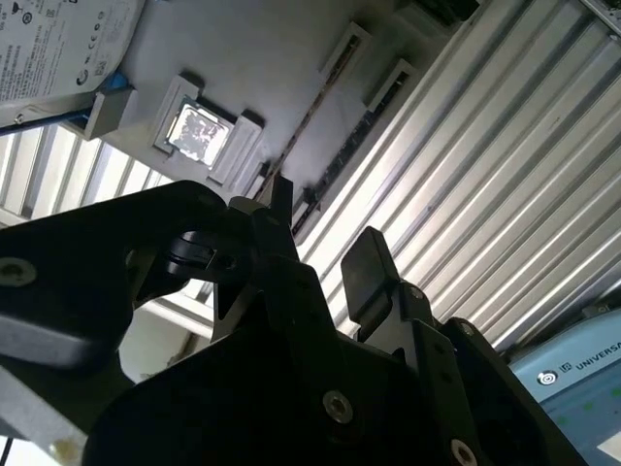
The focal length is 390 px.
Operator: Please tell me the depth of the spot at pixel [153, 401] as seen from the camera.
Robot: 5.9 cm
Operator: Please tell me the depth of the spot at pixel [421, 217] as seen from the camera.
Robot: 30.5 cm
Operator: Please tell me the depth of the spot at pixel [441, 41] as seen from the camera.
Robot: 24.1 cm
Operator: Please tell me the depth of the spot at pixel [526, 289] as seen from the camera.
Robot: 33.3 cm
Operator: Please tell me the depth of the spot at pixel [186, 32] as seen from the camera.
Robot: 24.2 cm
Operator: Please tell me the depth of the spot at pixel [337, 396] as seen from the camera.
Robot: 6.5 cm
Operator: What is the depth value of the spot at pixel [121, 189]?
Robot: 30.0 cm
